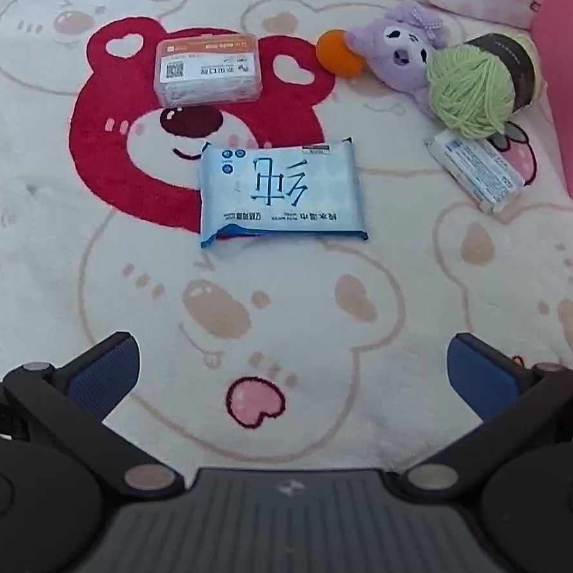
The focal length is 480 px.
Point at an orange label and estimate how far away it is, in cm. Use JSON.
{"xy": [206, 45], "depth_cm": 39.5}
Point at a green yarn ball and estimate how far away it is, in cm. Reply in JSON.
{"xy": [481, 88], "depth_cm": 33.7}
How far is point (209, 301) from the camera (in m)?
0.332
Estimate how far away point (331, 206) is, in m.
0.358
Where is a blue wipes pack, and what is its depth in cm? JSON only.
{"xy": [282, 188], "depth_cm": 35.8}
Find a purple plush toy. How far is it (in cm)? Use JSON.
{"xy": [397, 46], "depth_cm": 39.3}
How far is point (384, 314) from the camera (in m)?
0.332
